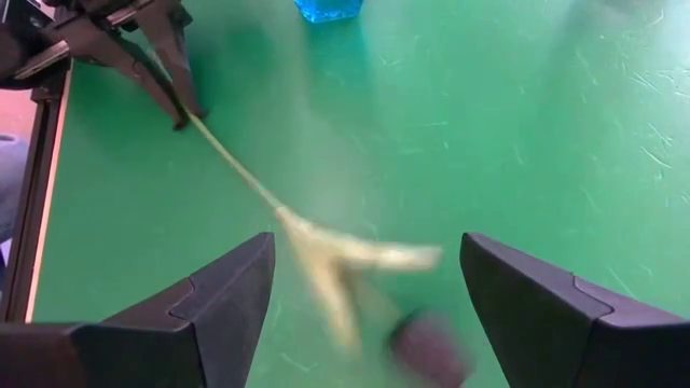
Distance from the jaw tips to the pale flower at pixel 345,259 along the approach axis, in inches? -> Approx. 4.2 in.
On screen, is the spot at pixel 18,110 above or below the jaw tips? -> Above.
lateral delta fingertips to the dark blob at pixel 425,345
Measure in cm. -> Right 3.9 cm.
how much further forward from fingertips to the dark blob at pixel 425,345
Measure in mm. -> Approx. 70 mm.
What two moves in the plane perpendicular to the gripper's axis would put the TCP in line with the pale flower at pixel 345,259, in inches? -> Left 0.4 in and down 2.7 in.
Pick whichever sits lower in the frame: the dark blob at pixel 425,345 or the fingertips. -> The dark blob at pixel 425,345.
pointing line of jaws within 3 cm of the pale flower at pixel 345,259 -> No.
